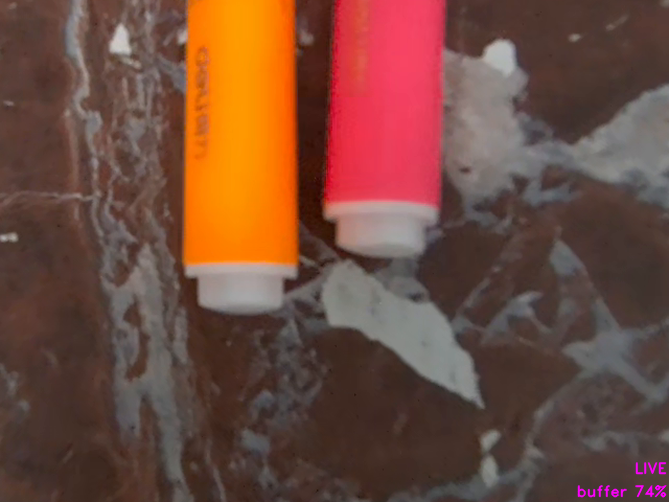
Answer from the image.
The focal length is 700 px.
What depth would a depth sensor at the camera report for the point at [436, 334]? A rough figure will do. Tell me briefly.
The depth of the point at [436, 334] is 11 centimeters.

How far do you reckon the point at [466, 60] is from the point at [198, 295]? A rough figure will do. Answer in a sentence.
Going straight from the point at [466, 60] to the point at [198, 295] covers 5 centimeters.

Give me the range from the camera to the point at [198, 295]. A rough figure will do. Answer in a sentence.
Measured from the camera, the point at [198, 295] is 10 centimeters away.

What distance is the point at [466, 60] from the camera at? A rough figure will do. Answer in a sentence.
The camera sees the point at [466, 60] at a depth of 12 centimeters.

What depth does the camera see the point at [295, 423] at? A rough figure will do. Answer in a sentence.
The distance between the lens and the point at [295, 423] is 11 centimeters.

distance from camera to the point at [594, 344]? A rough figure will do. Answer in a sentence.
The z-distance from the camera to the point at [594, 344] is 12 centimeters.

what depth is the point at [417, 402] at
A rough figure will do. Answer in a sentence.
In this image, the depth of the point at [417, 402] is roughly 11 centimeters.

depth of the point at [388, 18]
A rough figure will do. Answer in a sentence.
The photo places the point at [388, 18] at a depth of 10 centimeters.

